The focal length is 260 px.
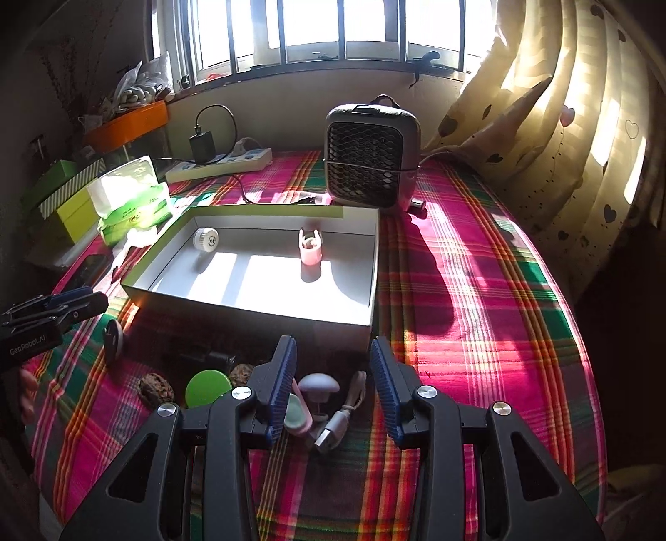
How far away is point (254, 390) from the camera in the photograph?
7.8 cm

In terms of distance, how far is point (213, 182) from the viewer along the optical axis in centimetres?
44.6

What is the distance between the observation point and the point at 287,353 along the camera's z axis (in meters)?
0.105

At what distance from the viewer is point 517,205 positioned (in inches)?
20.66

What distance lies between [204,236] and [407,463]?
284 mm

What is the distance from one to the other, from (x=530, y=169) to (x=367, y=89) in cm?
44.3

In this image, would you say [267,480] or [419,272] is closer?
[267,480]

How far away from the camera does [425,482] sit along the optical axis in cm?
4.4

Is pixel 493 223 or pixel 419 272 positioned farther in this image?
pixel 493 223

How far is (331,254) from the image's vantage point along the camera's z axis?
0.858 feet

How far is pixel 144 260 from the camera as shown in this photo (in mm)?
225

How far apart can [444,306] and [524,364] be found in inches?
3.60

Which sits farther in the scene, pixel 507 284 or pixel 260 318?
pixel 507 284

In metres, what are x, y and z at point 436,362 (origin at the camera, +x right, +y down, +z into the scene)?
(0.079, 0.063, 0.173)

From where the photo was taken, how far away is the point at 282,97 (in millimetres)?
498

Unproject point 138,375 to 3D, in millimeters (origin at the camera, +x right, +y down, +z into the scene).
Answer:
(-169, 85, 166)

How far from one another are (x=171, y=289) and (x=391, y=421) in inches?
9.93
